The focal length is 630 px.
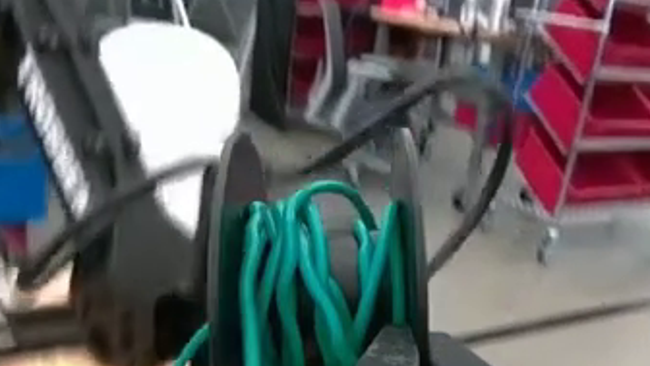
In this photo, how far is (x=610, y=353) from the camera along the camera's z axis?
218.3 cm

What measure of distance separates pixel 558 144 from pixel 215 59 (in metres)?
1.786

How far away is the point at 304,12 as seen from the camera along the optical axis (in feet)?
14.222

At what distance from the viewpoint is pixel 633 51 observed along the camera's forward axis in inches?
110.67

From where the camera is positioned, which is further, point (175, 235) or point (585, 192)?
point (585, 192)

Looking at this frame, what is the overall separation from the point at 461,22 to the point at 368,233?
348.9 centimetres

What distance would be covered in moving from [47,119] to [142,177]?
0.187ft

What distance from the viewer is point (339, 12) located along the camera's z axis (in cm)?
377.6

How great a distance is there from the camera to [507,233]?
326.0 centimetres

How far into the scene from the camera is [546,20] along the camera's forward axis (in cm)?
294.0

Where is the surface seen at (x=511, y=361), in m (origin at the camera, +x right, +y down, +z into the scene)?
(0.646, 0.615, 2.075)

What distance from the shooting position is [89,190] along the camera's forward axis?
0.337 metres

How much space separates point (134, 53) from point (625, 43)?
2188 millimetres

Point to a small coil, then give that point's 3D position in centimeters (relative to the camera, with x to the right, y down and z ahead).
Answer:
[310, 314], at (-0.3, 2.6, 12.3)

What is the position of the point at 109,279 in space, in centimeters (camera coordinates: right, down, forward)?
(-10.9, 5.0, 31.9)

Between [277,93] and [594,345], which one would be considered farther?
[277,93]

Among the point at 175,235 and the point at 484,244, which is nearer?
the point at 175,235

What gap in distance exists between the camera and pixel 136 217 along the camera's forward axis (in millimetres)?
339
